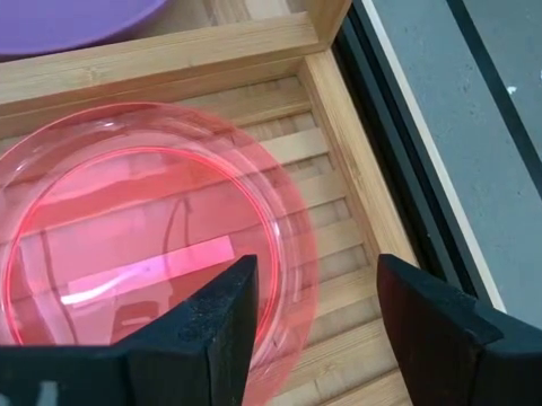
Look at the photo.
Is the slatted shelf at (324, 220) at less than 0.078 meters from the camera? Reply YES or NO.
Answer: NO
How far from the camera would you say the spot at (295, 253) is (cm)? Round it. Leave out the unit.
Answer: 19
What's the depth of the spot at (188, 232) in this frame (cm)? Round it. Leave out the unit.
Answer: 18
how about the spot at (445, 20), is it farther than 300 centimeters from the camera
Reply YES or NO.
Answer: NO
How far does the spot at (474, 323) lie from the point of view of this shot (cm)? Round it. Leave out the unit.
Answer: 6
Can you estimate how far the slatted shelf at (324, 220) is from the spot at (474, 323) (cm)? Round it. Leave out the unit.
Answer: 13
